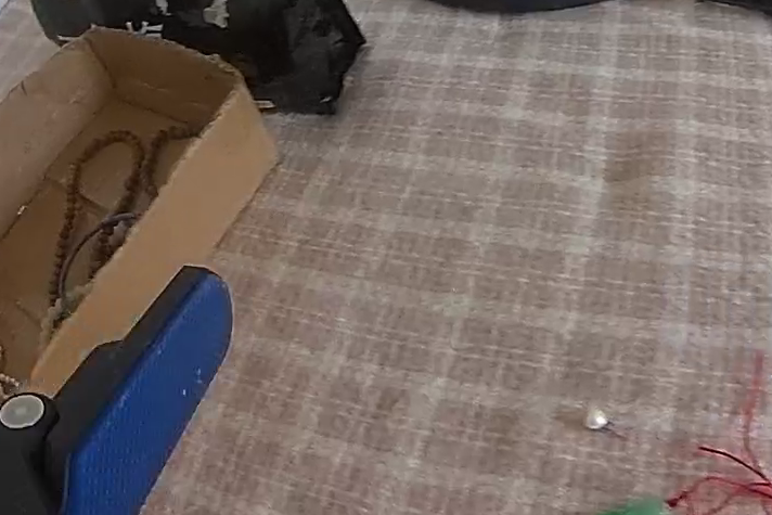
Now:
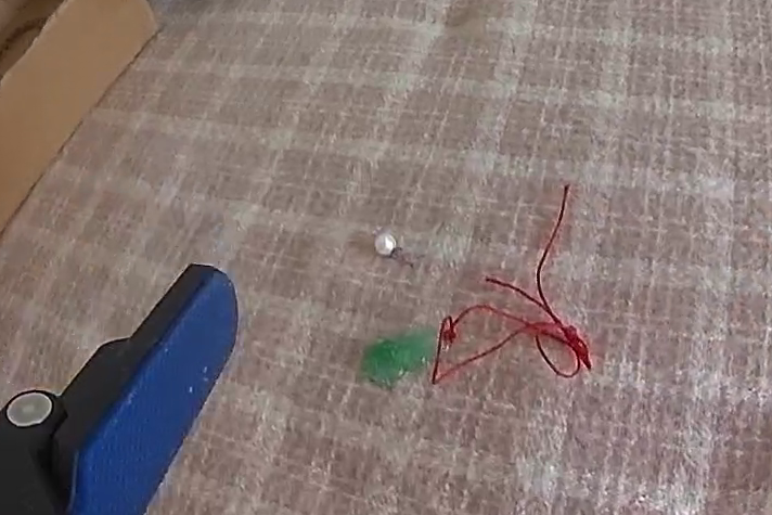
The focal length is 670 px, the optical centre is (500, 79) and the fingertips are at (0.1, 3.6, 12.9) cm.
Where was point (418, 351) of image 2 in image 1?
out of view
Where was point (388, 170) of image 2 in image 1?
[582, 342]
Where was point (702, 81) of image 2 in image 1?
out of view
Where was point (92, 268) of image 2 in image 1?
[254, 441]
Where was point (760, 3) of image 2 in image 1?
out of view
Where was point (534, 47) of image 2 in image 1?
[701, 208]
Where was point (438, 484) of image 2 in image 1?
out of view
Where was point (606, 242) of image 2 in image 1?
out of view
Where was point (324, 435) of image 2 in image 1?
out of view
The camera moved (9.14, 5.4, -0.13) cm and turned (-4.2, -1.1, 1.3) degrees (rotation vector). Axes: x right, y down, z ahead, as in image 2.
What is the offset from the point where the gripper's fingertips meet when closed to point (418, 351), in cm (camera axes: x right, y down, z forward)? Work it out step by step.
In image 1: out of view, so can't triangulate
Estimated depth ≈ 22.2 cm
Right of the camera ≈ -2.9 cm
Down from the camera ≈ 9.6 cm
From the fingertips = (right, down, depth) - fingertips = (-2.9, 9.6, 22.2) - (0.1, 3.6, 12.9) = (-3.0, 6.0, 9.3) cm
Between the fingers? no
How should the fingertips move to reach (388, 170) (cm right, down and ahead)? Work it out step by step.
In image 1: (582, 342)
Lens distortion: large, but it has little effect on this depth
With the camera's turn undone = (582, 342) rotated by (4.2, 1.1, -1.3) degrees = (598, 285)
Disparity in x = 598 - 388 = 210 px
Pixels from centre = 598 - 500 = 98 px
Depth = (focal length · move right - pixels from centre · move ahead) / disparity = (670 · 9.14 - 98 · (-0.13)) / 210 = (6123.8 - (-12.74)) / 210 = 6136.54 / 210 = 29.2 cm
Right of the camera = (x - centre x) · depth / focal length = (388 - 500) · 29.2 / 670 = -4.9 cm
Down from the camera = (y - centre y) · depth / focal length = (170 - 79) · 29.2 / 670 = 4.0 cm
From the fingertips = (right, down, depth) - fingertips = (-4.9, 4.0, 29.2) - (0.1, 3.6, 12.9) = (-5.0, 0.4, 16.3) cm
Between the fingers? no
